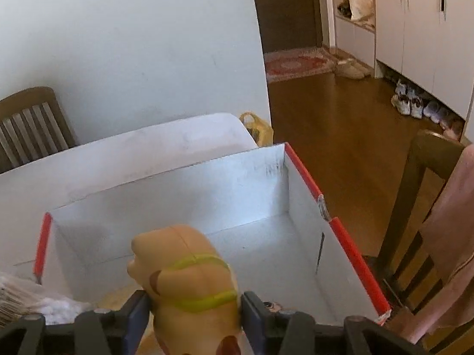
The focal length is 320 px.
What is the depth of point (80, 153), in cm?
57.3
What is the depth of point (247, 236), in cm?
36.1
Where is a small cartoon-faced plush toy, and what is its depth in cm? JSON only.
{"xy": [189, 283], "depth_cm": 11.2}
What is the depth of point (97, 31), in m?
0.929
